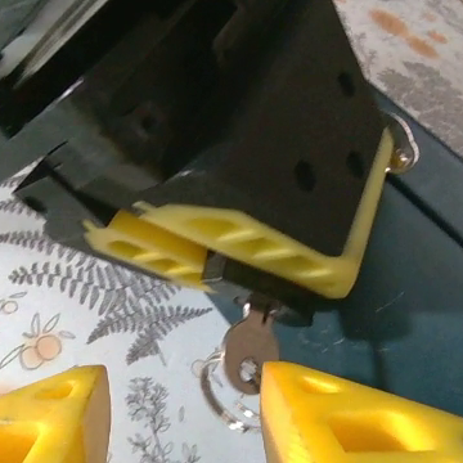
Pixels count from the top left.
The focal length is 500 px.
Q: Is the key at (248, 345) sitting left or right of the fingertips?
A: Right.
